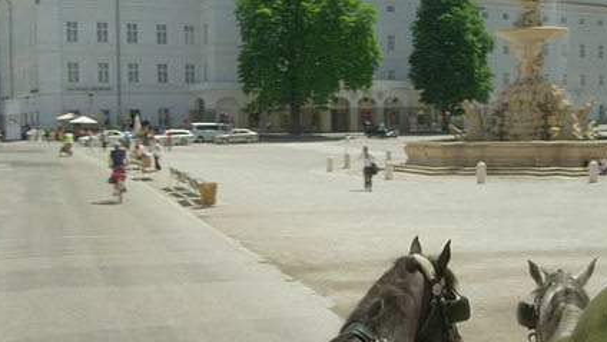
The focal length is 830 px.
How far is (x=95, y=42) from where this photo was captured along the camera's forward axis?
252 ft

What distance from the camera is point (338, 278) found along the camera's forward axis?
40.5 ft

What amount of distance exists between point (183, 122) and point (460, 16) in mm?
27929

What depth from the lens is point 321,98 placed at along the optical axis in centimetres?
7010

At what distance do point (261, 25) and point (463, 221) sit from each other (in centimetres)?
5223

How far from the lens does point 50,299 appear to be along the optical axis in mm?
11038

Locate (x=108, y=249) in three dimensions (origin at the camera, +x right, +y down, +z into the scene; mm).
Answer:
(-3544, 1430, 15394)

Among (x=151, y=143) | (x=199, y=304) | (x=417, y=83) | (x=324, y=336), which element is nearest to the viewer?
(x=324, y=336)

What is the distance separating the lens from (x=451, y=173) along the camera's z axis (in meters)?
31.1

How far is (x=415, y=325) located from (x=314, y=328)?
4805mm

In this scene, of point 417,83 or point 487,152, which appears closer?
point 487,152

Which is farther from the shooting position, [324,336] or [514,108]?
[514,108]

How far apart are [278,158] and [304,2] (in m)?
27.3

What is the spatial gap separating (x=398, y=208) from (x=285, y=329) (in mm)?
12438

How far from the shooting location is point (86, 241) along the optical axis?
16.5 m

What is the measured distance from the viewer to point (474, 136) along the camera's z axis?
34864mm

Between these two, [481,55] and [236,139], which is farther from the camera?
[481,55]

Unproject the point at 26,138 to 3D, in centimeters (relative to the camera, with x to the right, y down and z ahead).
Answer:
(-2465, -294, 7583)

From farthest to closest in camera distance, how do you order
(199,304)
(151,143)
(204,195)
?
(151,143) > (204,195) > (199,304)

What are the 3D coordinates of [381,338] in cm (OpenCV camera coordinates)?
(41, 87, 432)

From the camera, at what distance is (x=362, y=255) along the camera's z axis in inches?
558

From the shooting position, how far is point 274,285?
39.2ft

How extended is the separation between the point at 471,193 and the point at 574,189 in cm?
330
